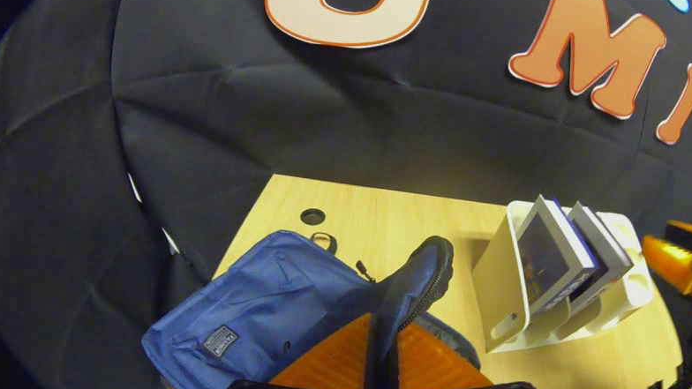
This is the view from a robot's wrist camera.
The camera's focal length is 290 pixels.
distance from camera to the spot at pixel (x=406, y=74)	18 inches
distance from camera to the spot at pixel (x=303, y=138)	25 inches
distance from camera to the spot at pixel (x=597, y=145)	19 inches
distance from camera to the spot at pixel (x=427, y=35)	15 inches
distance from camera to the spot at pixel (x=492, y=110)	19 inches
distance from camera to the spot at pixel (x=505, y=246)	16 inches
